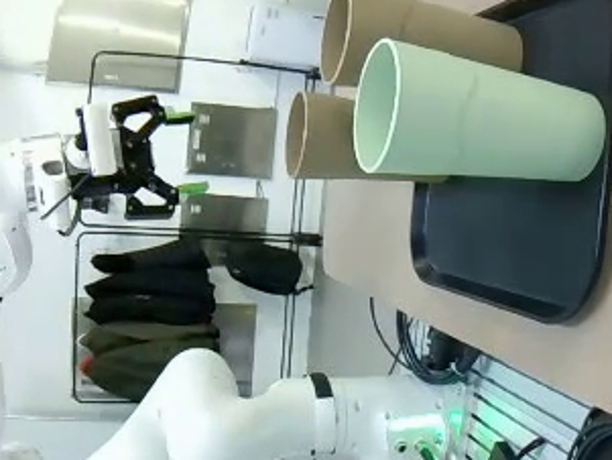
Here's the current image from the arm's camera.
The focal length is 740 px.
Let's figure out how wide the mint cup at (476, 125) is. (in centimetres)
7.5 centimetres
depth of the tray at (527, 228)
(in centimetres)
59.0 centimetres
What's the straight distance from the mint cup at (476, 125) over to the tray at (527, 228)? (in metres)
0.157 metres
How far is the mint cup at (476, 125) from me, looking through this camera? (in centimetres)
45.0 centimetres
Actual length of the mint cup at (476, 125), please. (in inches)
6.9 inches
